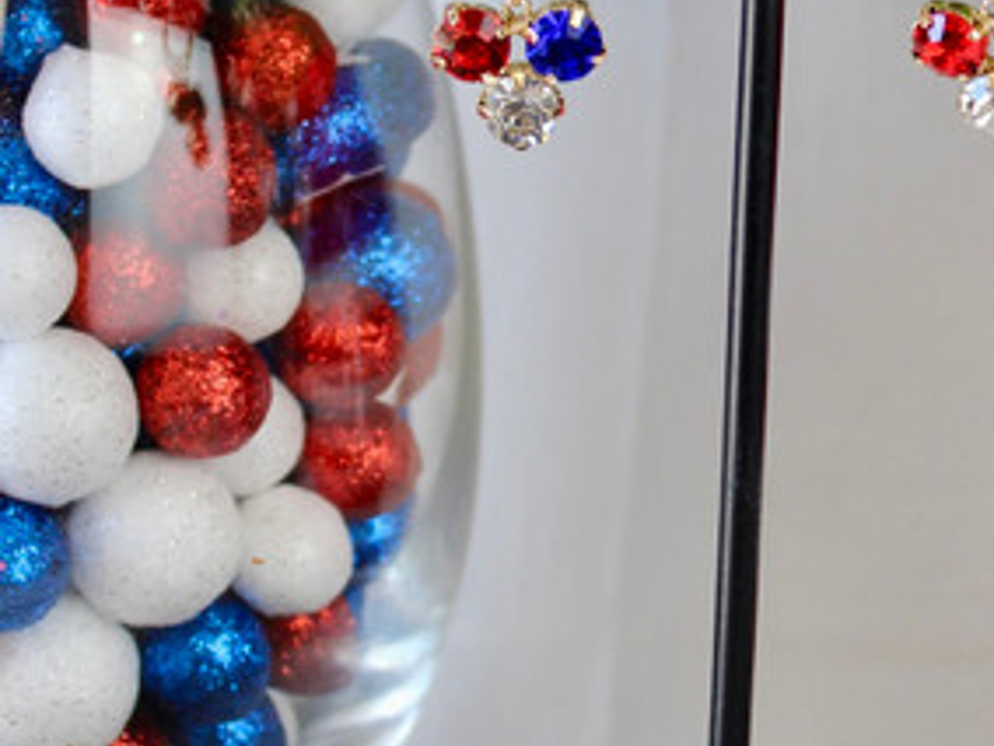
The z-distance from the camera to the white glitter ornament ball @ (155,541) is forty-eight centimetres.
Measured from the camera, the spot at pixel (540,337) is sixty-five centimetres away.
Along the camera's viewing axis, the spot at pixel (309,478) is fifty centimetres out.
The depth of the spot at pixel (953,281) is sixty-six centimetres.
